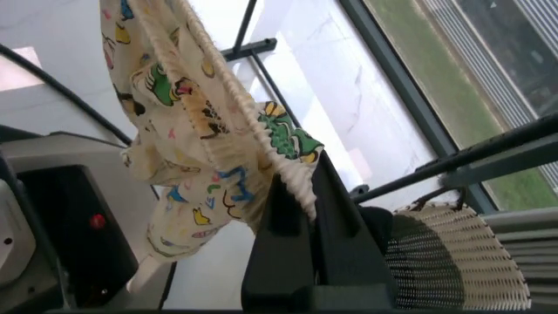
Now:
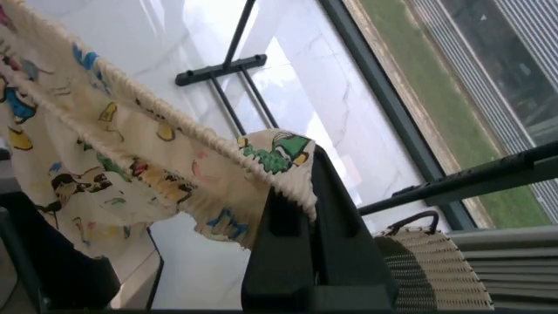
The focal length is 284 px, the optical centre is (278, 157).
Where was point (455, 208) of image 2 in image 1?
[475, 192]
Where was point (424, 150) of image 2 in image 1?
[440, 133]
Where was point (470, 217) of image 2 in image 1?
[490, 199]
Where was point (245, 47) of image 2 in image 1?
[255, 31]
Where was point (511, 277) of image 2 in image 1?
[539, 259]
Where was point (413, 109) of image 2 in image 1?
[427, 94]
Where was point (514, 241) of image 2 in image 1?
[542, 220]
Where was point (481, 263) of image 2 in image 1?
[508, 246]
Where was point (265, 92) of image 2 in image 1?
[276, 77]
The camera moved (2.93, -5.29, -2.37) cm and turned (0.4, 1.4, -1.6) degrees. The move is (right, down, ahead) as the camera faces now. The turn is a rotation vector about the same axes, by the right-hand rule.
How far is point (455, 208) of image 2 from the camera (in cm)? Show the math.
Same point in image 1: (475, 192)
Lens distortion: small
Without the rotation = (475, 192) rotated by (-0.4, -1.4, 1.6) degrees = (464, 199)
Parallax in x = 464 − 455 = 9 px, too small to triangulate
Depth by eye ≈ 140.9 cm
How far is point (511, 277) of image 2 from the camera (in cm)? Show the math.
Same point in image 1: (539, 259)
Lens distortion: small
Without the rotation = (539, 259) rotated by (-0.4, -1.4, 1.6) degrees = (524, 266)
Parallax in x = 524 − 511 = 13 px
Pixels from centre = 524 − 278 = 246 px
Depth = (focal length × move right − pixels from centre × move ahead) / parallax = (284 × 2.93 − 246 × (-2.37)) / 13 = (832.12 − (-583.02)) / 13 = 1415.14 / 13 = 108.9 cm
